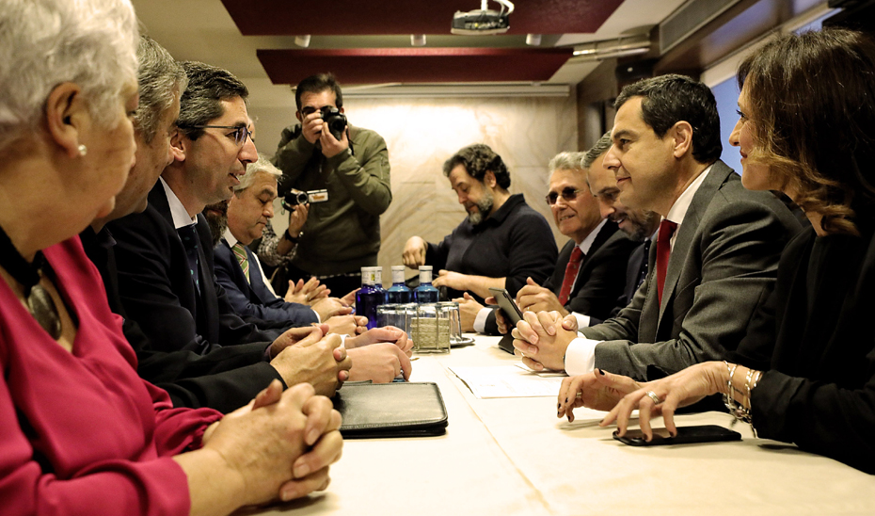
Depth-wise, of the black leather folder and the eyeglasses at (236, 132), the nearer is the black leather folder.
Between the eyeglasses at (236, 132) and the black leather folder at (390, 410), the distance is 79 centimetres.
